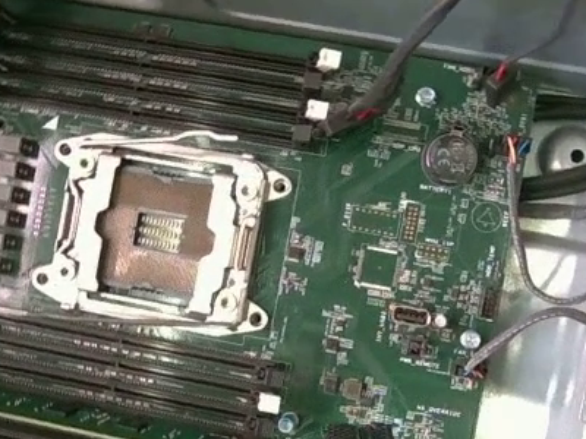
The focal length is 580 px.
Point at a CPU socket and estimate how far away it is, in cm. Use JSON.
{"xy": [161, 214], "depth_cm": 24.3}
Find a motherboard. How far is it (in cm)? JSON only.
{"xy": [136, 281], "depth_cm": 24.2}
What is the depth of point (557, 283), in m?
0.249
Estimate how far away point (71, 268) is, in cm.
24.1
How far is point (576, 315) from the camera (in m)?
0.177
